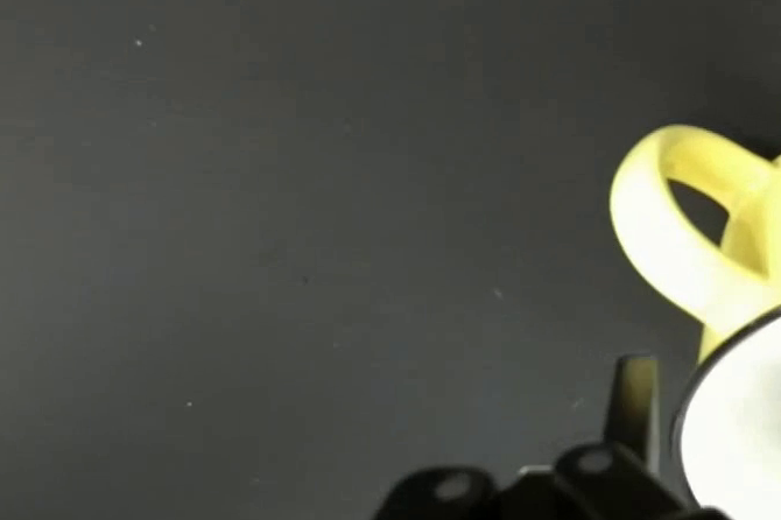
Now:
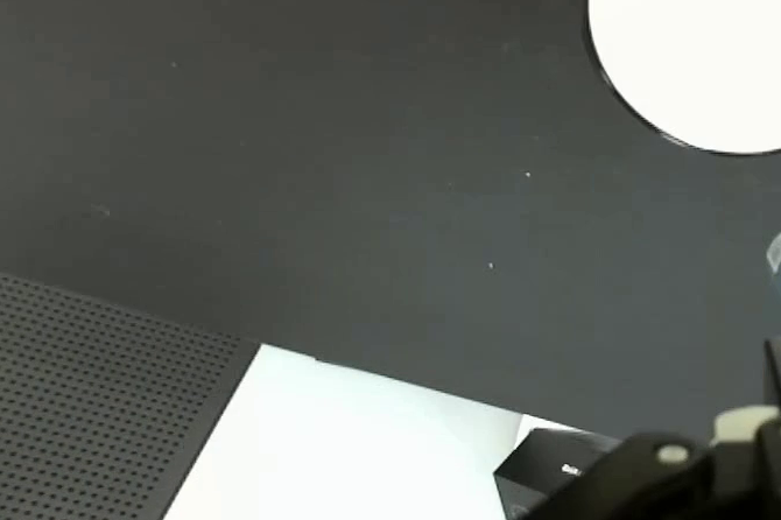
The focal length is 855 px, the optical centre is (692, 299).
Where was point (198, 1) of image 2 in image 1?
[225, 348]
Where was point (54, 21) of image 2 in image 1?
[60, 359]
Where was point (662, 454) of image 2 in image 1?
on the gripper
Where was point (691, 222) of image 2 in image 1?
out of view
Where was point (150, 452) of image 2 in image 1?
out of view
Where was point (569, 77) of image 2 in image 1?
hidden
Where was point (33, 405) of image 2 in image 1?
out of view
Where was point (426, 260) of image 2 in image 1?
out of view
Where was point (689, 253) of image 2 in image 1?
out of view
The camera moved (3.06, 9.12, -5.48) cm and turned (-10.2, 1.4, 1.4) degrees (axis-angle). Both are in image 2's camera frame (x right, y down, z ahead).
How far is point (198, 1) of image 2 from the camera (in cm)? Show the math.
In image 1: (225, 348)
Lens distortion: small
With the camera's turn undone = (225, 348) rotated by (10.2, -1.4, -1.4) degrees = (195, 207)
Shift in y = 207 - 1 = 206 px
Pixels from centre = 207 - 299 = -92 px
Depth = (focal length · move down - pixels from centre · move ahead) / shift = (855 · 9.12 - (-92) · (-5.48)) / 206 = (7797.6 - 504.16) / 206 = 7293.44 / 206 = 35.4 cm
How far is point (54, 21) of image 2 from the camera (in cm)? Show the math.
In image 1: (60, 359)
Lens distortion: small
With the camera's turn undone = (60, 359) rotated by (10.2, -1.4, -1.4) degrees = (26, 222)
Shift in y = 222 - 21 = 201 px
Pixels from centre = 222 - 299 = -77 px
Depth = (focal length · move down - pixels from centre · move ahead) / shift = (855 · 9.12 - (-77) · (-5.48)) / 201 = (7797.6 - 421.96) / 201 = 7375.64 / 201 = 36.7 cm
